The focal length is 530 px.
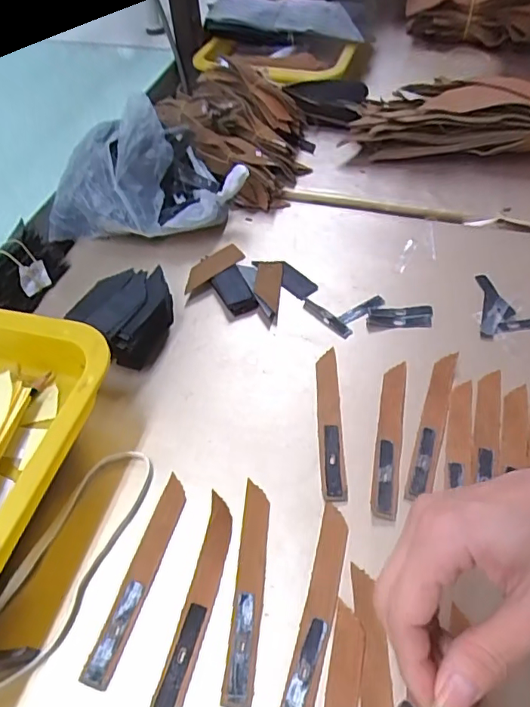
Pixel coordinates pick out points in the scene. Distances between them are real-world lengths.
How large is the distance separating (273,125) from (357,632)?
1.634 ft

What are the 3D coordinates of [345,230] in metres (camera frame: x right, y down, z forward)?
(0.078, -0.120, 0.513)

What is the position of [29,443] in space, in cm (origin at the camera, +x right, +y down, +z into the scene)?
(-15.4, 5.9, 34.5)

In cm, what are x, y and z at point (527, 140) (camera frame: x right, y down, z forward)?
(26.7, -21.7, 53.6)

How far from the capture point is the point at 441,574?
21.6cm

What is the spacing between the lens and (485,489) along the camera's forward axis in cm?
23.2

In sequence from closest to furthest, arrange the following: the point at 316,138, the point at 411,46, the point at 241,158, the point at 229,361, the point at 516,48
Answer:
the point at 229,361
the point at 241,158
the point at 316,138
the point at 516,48
the point at 411,46

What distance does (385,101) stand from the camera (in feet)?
1.928

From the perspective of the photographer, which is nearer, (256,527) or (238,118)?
(256,527)

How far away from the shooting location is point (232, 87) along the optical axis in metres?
0.602

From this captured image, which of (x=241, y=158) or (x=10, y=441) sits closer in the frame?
(x=10, y=441)

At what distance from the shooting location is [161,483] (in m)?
0.356

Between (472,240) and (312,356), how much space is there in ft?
0.694

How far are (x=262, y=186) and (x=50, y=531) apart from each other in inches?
14.45

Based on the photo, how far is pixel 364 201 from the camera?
53.9cm

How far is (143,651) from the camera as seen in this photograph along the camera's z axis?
29.1 cm

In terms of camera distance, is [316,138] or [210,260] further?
[316,138]

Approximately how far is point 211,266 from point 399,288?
168mm

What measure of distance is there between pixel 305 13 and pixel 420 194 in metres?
0.328

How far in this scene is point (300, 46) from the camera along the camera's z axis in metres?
0.676

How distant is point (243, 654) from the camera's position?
28.9 cm

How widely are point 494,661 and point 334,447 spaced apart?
0.175m

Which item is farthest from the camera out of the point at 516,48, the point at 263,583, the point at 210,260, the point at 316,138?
the point at 516,48
